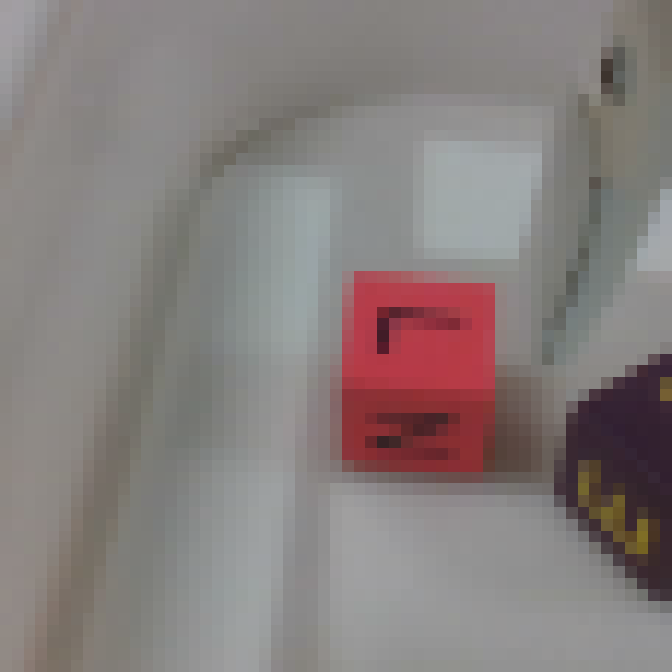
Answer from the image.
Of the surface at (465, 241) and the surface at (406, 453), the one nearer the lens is the surface at (406, 453).
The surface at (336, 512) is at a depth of 30.0 cm.
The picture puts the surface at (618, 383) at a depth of 27.8 cm.
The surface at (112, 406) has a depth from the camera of 31.7 cm.
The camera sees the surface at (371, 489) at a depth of 30.5 cm.
